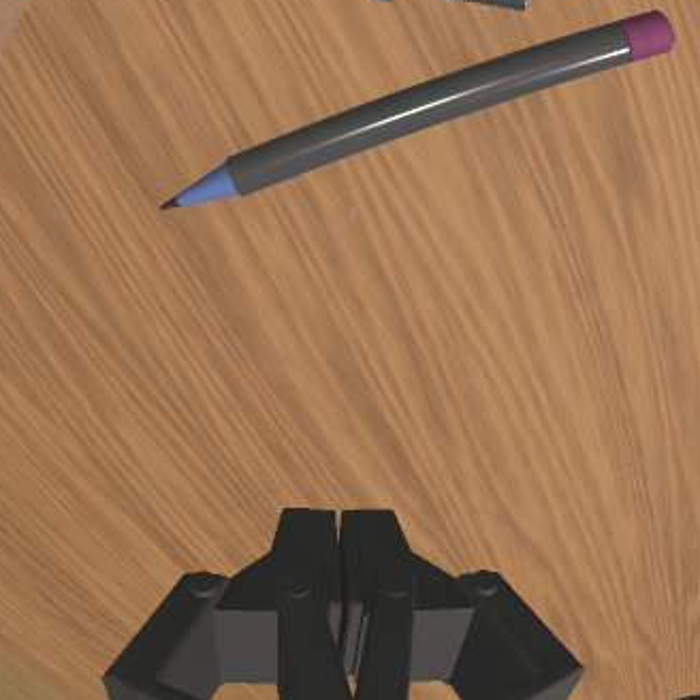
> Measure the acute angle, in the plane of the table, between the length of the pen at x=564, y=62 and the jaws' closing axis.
24 deg
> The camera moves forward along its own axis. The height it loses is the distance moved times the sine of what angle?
57 deg
